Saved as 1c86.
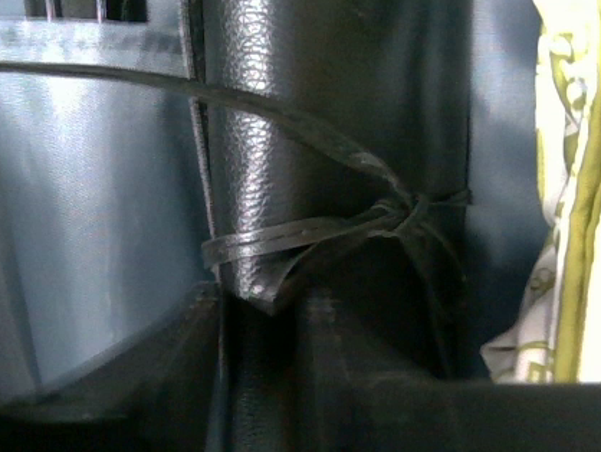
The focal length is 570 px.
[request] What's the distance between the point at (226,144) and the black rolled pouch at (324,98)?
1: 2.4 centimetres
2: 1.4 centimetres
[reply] 1: 2.4 centimetres
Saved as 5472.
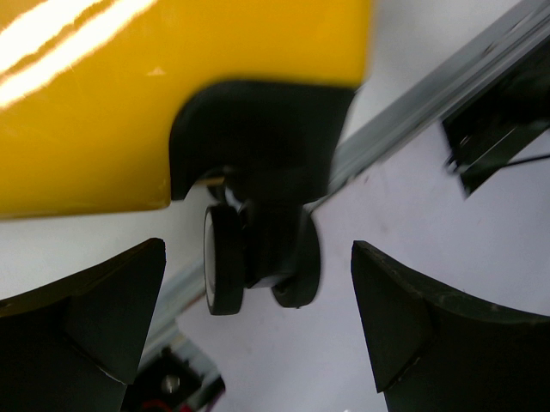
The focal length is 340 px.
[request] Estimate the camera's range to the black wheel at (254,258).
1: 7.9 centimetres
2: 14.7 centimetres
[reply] 2: 14.7 centimetres
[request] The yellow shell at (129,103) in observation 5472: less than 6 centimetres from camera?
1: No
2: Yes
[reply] 1: No
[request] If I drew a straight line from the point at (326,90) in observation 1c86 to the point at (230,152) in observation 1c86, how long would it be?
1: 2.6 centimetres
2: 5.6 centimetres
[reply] 1: 2.6 centimetres
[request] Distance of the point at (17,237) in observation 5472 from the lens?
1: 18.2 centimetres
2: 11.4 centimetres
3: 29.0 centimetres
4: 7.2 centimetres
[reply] 3: 29.0 centimetres
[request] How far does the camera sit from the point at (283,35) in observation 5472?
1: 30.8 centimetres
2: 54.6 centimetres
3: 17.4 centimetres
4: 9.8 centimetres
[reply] 4: 9.8 centimetres
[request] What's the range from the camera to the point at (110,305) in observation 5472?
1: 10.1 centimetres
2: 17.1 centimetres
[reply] 1: 10.1 centimetres
